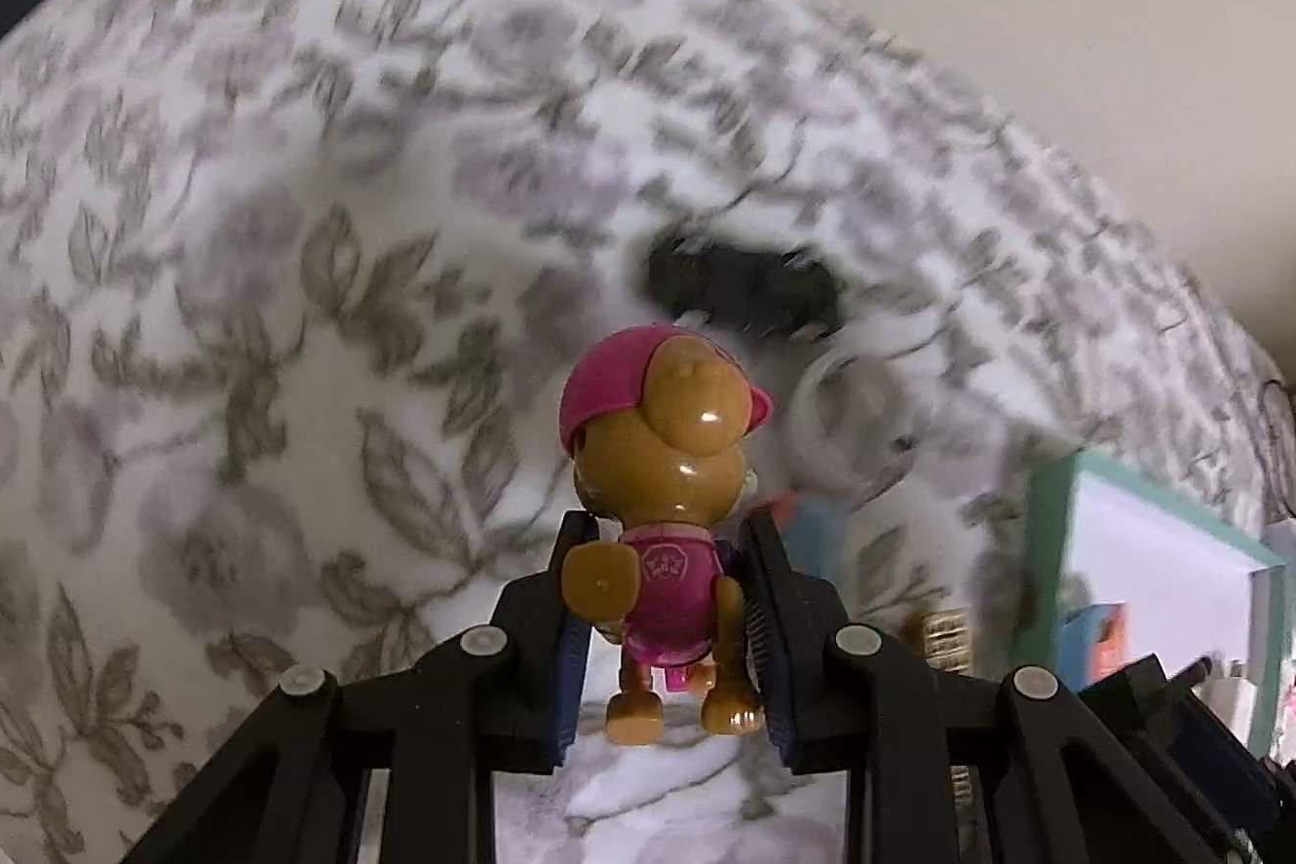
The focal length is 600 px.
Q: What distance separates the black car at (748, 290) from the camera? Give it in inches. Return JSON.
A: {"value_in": 8}
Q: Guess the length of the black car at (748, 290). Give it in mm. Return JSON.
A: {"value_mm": 73}
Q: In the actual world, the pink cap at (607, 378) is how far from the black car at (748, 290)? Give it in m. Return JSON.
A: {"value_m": 0.12}
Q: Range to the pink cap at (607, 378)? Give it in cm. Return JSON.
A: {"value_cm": 10}
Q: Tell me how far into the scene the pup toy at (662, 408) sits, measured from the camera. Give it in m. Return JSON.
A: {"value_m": 0.09}
